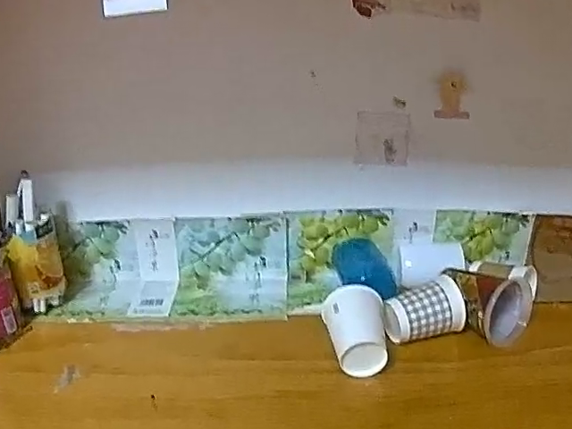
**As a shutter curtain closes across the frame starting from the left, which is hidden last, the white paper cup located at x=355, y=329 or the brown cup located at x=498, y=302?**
The brown cup.

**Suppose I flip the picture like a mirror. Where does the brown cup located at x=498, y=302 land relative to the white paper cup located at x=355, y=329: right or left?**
Left.

